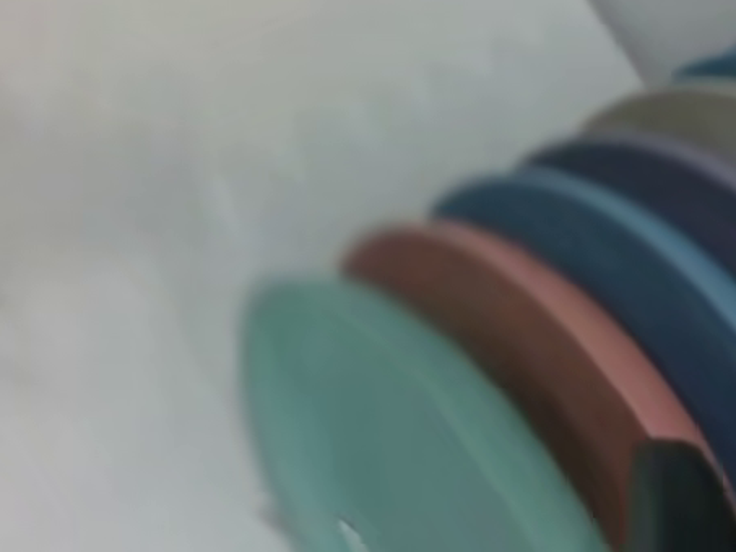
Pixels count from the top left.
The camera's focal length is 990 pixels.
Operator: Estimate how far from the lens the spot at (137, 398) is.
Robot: 41.6 centimeters.
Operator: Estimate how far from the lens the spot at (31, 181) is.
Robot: 43.2 centimeters.
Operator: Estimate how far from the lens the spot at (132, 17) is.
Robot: 46.7 centimeters.
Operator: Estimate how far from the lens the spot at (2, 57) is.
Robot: 44.5 centimeters.
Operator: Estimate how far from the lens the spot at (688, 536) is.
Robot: 9.9 centimeters.
